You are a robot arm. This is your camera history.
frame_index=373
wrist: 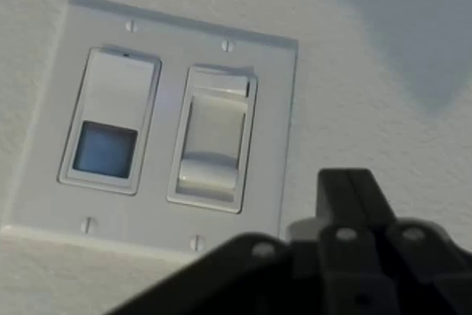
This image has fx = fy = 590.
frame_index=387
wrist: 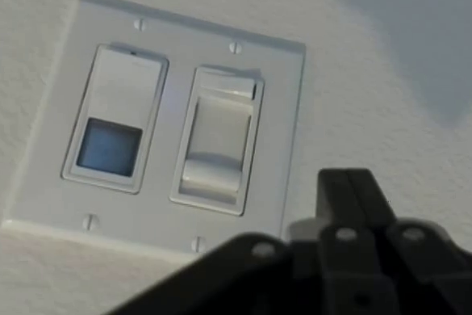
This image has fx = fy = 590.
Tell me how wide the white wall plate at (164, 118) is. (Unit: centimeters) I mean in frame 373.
My estimate is 12 centimeters.
